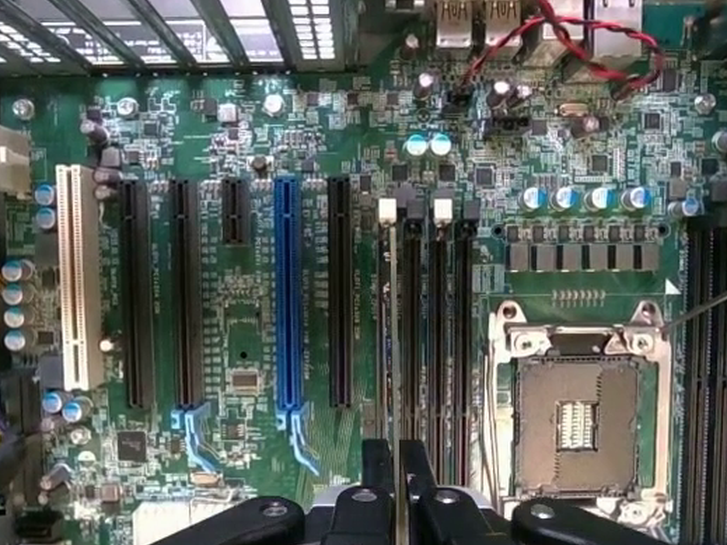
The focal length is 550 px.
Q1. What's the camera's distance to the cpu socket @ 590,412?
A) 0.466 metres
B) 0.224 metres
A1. B

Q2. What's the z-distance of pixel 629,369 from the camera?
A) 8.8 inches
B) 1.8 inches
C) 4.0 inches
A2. A

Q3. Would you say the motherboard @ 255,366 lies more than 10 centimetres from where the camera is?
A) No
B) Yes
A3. B

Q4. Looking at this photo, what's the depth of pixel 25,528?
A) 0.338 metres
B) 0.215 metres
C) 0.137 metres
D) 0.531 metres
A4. B

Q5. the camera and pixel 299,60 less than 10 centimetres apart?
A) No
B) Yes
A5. A

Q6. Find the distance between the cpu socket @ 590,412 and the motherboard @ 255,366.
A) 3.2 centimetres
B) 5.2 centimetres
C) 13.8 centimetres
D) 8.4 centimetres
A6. C

